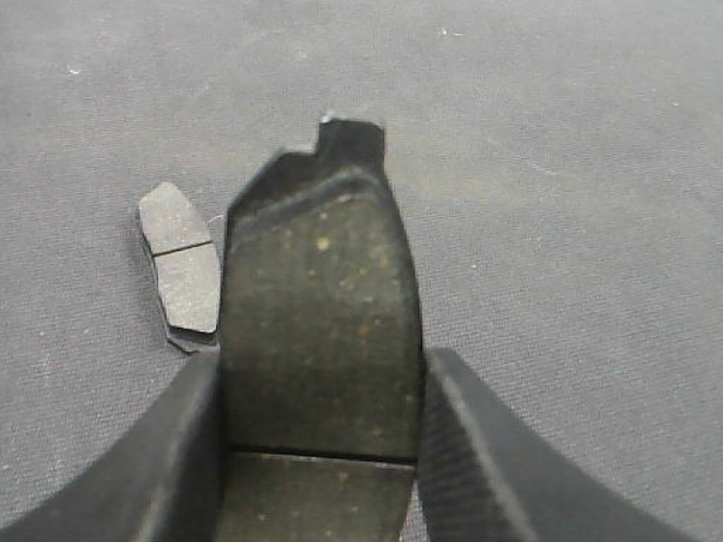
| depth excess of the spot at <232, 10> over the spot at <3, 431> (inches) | 8 |
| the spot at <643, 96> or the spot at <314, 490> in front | spot at <314, 490> |
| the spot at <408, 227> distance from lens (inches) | 17 |
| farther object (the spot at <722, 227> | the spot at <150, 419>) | spot at <722, 227> |
